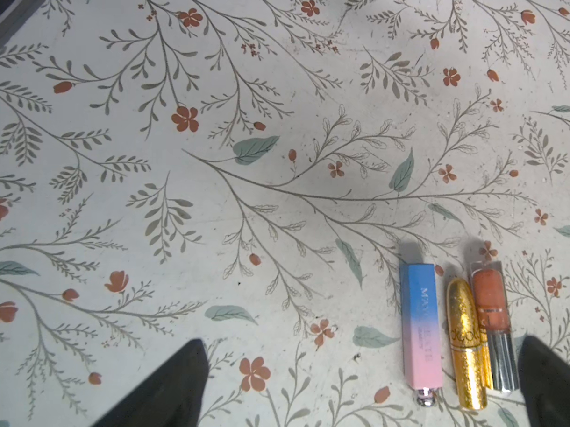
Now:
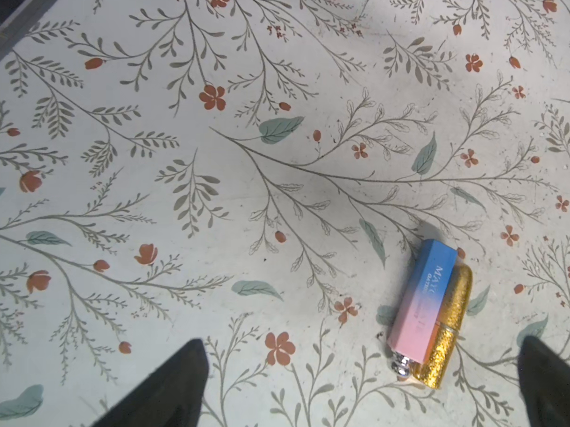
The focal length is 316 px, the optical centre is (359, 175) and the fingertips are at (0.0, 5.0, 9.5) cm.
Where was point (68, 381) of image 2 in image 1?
[36, 416]
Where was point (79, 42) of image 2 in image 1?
[47, 65]
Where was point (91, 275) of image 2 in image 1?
[60, 305]
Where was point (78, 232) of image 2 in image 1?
[47, 261]
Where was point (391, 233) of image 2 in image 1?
[368, 252]
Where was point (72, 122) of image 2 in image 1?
[40, 148]
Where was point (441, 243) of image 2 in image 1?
[421, 262]
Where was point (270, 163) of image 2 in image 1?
[245, 184]
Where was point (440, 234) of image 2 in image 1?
[419, 252]
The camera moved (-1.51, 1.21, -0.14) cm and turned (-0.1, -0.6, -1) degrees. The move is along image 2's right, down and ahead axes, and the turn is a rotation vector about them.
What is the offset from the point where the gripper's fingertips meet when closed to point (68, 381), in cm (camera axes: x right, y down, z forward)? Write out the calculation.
Same point in image 1: (36, 416)
Lens distortion: small
Corrected for the turn = (36, 416) rotated by (0.1, 0.6, 1) degrees = (39, 407)
Shift in x = 39 - 68 = -29 px
Pixels from centre = 39 - 359 = -320 px
Depth = (focal length · move right - pixels from centre · move ahead) / shift = (316 · (-1.51) - (-320) · (-0.14)) / (-29) = (-477.16 - 44.8) / (-29) = -521.96 / (-29) = 18.0 cm
Right of the camera ≈ -16.7 cm
Down from the camera ≈ 11.1 cm
Offset = (right, down, depth) - fingertips = (-16.7, 11.1, 18.0) - (0.0, 5.0, 9.5) = (-16.7, 6.1, 8.5) cm
If I closed now, would that point be between the fingertips? no
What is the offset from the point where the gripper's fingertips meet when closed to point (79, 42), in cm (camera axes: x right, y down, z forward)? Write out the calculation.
Same point in image 1: (47, 65)
Lens distortion: small
Corrected for the turn = (47, 65) rotated by (0.1, 0.6, 1) degrees = (55, 60)
Shift in x = 55 - 79 = -24 px
Pixels from centre = 55 - 359 = -304 px
Depth = (focal length · move right - pixels from centre · move ahead) / shift = (316 · (-1.51) - (-304) · (-0.14)) / (-24) = (-477.16 - 42.56) / (-24) = -519.72 / (-24) = 21.7 cm
Right of the camera ≈ -19.4 cm
Down from the camera ≈ -8.6 cm
Offset = (right, down, depth) - fingertips = (-19.4, -8.6, 21.7) - (0.0, 5.0, 9.5) = (-19.4, -13.6, 12.2) cm
If I closed now, would that point be between the fingertips? no
